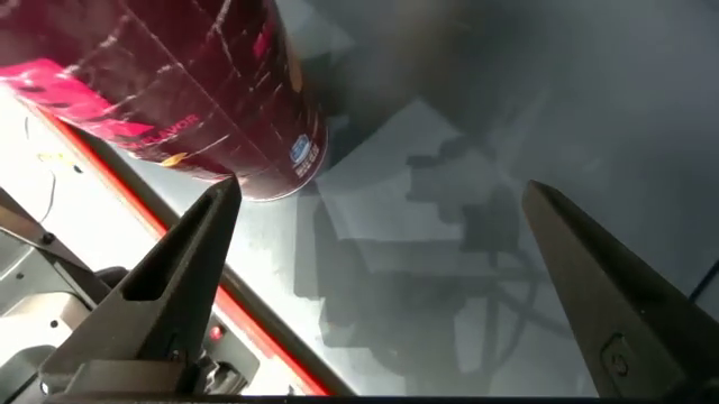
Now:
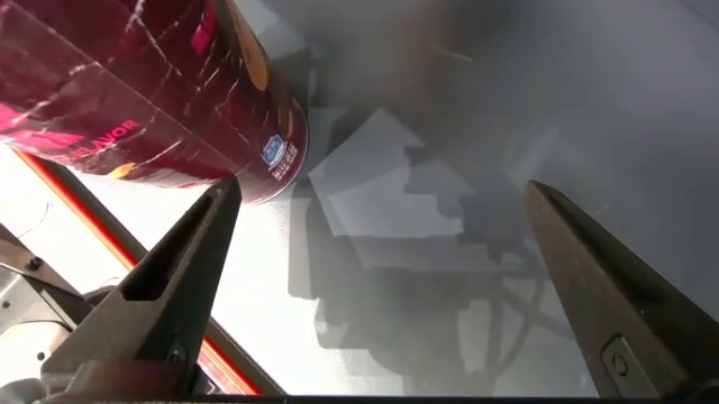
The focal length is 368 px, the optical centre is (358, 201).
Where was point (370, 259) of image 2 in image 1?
[373, 261]
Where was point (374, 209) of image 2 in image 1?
[378, 213]
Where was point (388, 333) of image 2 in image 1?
[390, 332]
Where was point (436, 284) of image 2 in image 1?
[436, 285]
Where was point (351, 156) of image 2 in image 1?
[356, 162]
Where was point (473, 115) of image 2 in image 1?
[472, 126]
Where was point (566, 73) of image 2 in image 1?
[560, 89]
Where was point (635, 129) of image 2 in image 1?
[624, 142]
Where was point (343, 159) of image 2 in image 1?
[349, 166]
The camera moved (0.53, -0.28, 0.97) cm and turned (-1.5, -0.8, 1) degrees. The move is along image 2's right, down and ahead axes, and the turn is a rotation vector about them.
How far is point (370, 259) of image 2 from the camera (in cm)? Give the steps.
Same point in image 1: (373, 261)
Lens distortion: small
Corrected for the turn = (373, 261) rotated by (1.5, 0.8, -1) degrees = (379, 251)
Parallax in x = 379 − 370 = 9 px, too small to triangulate
Depth ≈ 18.3 cm
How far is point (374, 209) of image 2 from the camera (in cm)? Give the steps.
Same point in image 1: (378, 213)
Lens distortion: small
Corrected for the turn = (378, 213) rotated by (1.5, 0.8, -1) degrees = (383, 203)
Parallax in x = 383 − 374 = 9 px, too small to triangulate
Depth ≈ 18.8 cm
